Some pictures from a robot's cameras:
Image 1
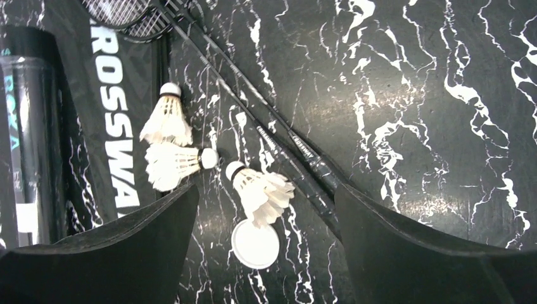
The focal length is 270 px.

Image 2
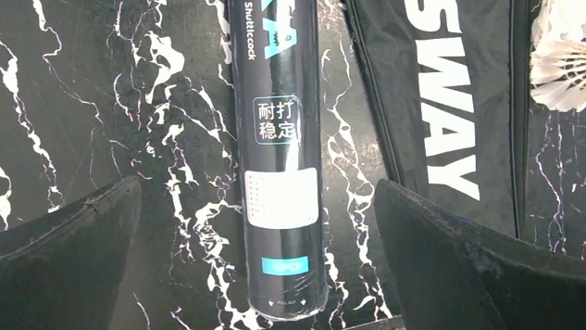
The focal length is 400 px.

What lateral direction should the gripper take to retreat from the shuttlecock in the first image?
right

